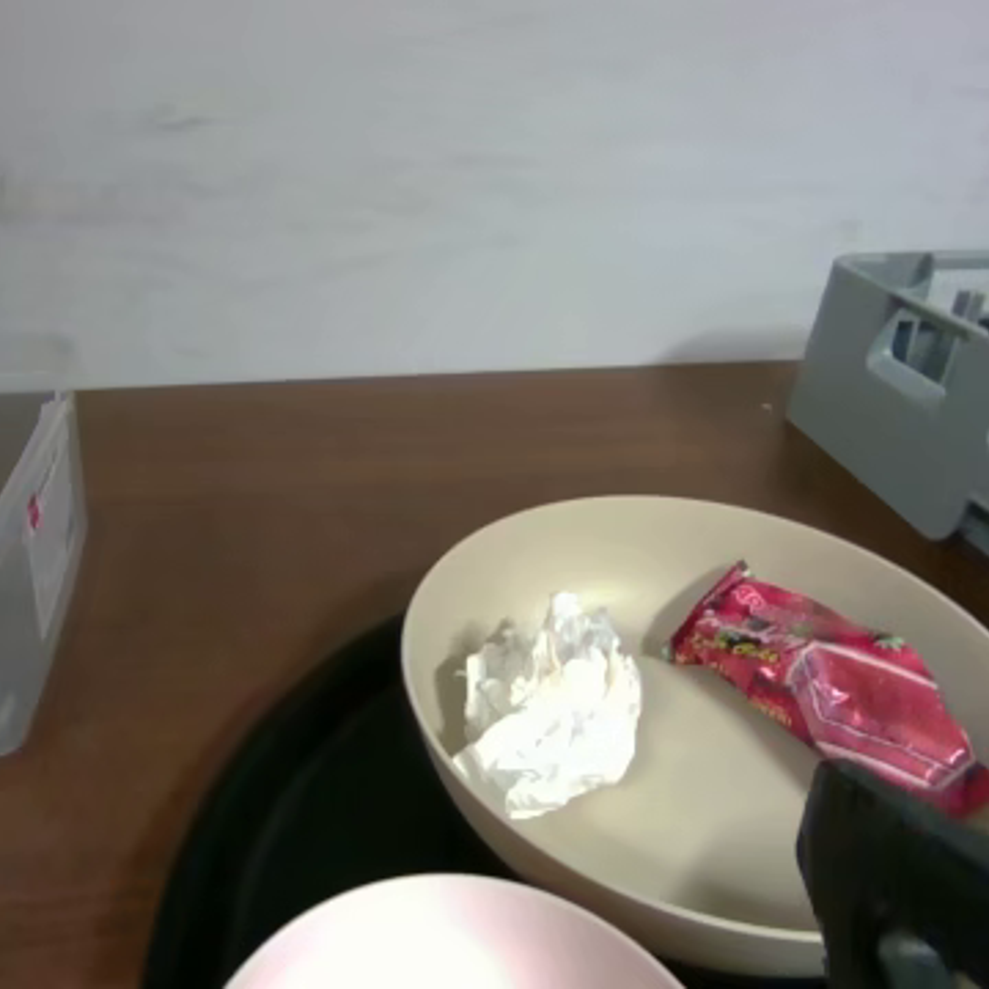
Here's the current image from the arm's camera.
forward distance from the jaw tips along the approach axis to the tissue: 15.7 cm
pink bowl pixel: (454, 946)
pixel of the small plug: not in view
